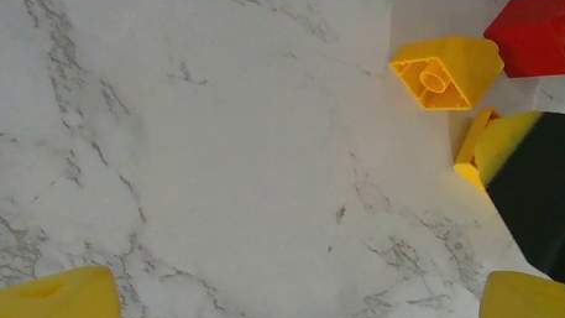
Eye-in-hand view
[request] If you stuck a marker halfway between the red lego at column 545, row 31 and the yellow lego at column 446, row 72, which side of the marker would the yellow lego at column 446, row 72 be on, right or left?
[reply] Left.
[request] In a left-right mirrored copy of this photo, which side shows the red lego at column 545, row 31, left or right?
[reply] Left.
